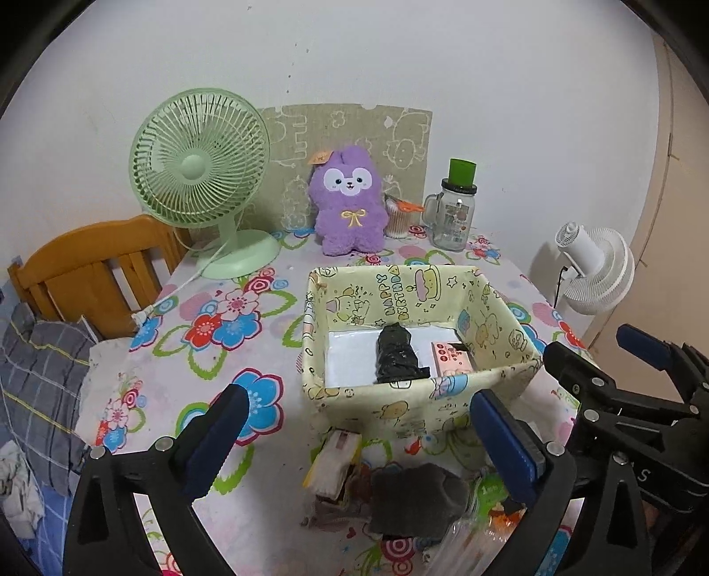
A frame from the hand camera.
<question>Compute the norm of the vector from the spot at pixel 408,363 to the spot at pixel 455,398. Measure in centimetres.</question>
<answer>8.4</answer>
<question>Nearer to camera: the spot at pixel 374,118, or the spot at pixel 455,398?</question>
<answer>spot at pixel 455,398</answer>
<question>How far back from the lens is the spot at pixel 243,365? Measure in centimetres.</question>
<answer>30.2</answer>
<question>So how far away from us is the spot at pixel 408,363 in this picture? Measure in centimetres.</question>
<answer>27.0</answer>
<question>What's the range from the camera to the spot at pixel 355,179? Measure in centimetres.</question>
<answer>46.4</answer>
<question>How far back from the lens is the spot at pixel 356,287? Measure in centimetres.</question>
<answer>29.4</answer>
